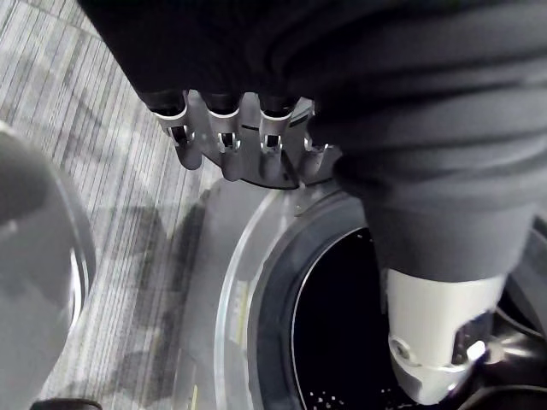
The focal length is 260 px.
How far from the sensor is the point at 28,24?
484 millimetres

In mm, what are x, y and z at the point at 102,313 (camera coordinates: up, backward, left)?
(-195, -504, 343)

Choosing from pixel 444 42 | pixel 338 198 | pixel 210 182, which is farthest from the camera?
pixel 210 182

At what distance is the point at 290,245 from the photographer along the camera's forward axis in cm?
37.0

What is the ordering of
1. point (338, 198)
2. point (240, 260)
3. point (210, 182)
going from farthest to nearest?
point (210, 182)
point (240, 260)
point (338, 198)

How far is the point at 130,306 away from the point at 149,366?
0.436 feet

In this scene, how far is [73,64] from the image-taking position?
522mm

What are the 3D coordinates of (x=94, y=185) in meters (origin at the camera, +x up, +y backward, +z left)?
(0.055, -0.520, 0.371)

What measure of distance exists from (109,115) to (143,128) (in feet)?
0.212

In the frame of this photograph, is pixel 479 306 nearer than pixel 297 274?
Yes

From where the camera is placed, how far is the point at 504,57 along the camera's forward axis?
0.109ft

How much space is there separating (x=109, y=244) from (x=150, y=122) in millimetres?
286

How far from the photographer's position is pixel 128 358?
0.518 m

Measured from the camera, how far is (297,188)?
1.128 feet

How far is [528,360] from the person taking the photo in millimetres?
155

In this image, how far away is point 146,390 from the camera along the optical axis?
52.7 cm

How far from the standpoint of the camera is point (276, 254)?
383 millimetres

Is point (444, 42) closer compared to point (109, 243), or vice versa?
point (444, 42)

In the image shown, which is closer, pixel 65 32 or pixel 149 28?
pixel 149 28

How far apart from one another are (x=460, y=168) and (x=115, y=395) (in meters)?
0.674

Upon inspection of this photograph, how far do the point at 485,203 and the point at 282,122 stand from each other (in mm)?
111

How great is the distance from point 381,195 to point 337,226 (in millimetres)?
287

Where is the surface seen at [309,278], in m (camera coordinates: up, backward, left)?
(-0.099, -0.390, -0.045)
